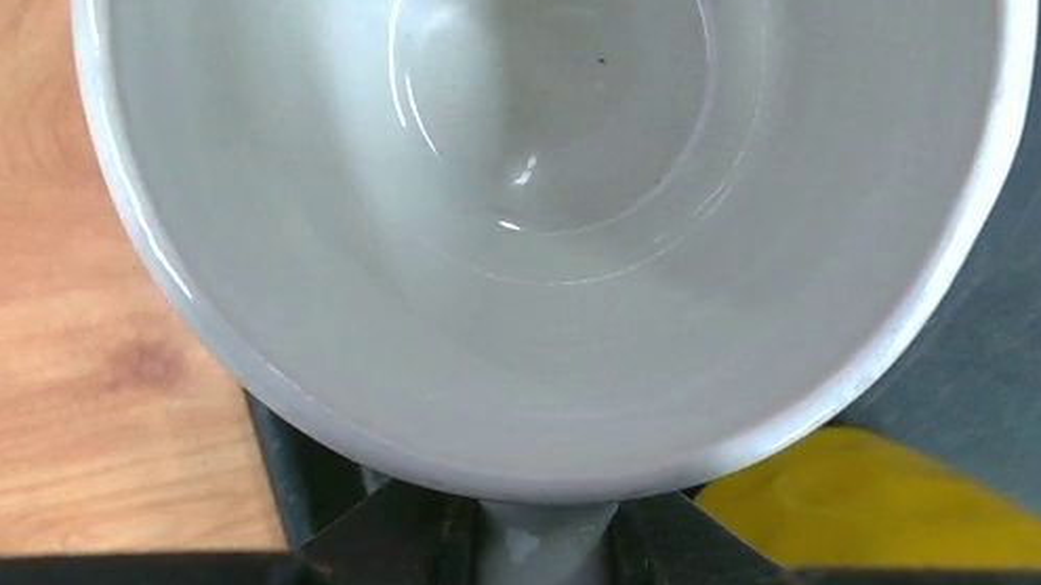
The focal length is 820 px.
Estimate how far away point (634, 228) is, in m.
0.12
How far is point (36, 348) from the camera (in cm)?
16.8
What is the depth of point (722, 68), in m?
0.12
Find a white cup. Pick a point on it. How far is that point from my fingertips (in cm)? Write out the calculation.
Where the fingertips would meet: pixel (544, 429), depth ~ 14.9 cm
White cup: pixel (558, 150), depth ~ 13.2 cm
Forward = object depth - fingertip depth = 13.2 - 14.9 = -1.7 cm
Right of the fingertips ~ 0.2 cm
Down from the fingertips ~ -4.7 cm
Total distance = sqrt(forward**2 + right**2 + down**2) = sqrt((-1.7)**2 + 0.2**2 + (-4.7)**2) = 5.0 cm
